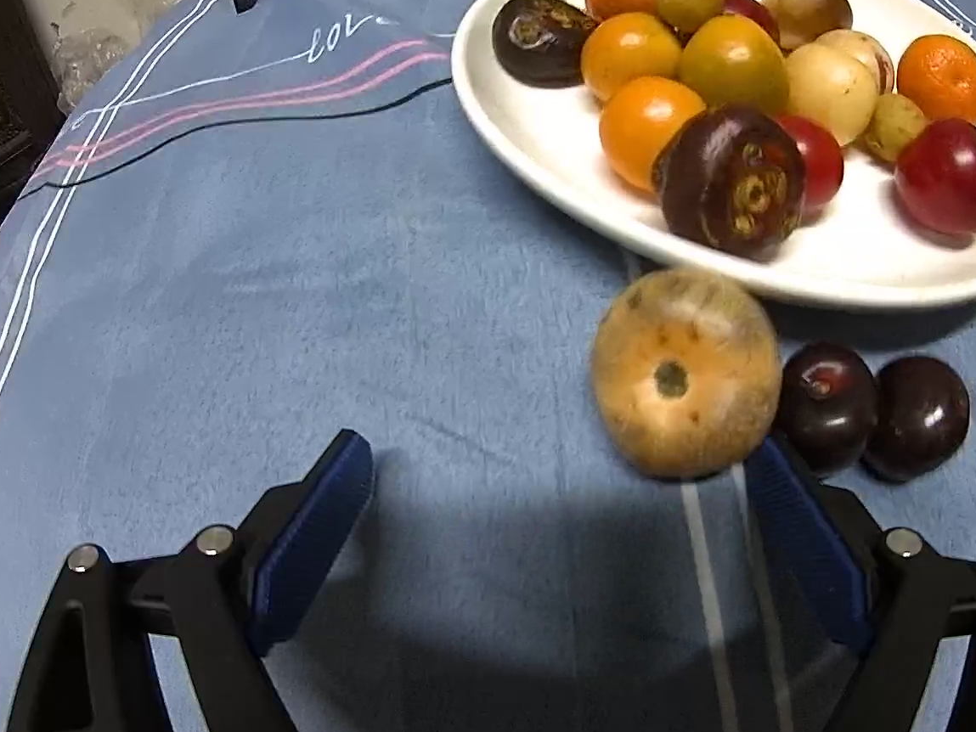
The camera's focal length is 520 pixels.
Which side of the round brown fruit at pixel x=683, y=351, right or left in the camera view, faces away from the tan round fruit at pixel x=834, y=91?
Options: left | right
Answer:
left
If the tan round fruit at pixel x=834, y=91 should be pushed toward the round brown fruit at pixel x=683, y=351, do the fingers go on its left or right side in the camera image?
Options: left | right
Answer:
right
To push the white plate at pixel x=853, y=260 out of the shot without it ever being centred, should the camera turn right or left?
Options: right | left
Answer:
left
If the white plate at pixel x=853, y=260 were knocked straight sideways toward the closer of the photo's left and right edges, which edge would it head for, right or left?
Options: left | right
Answer:
right
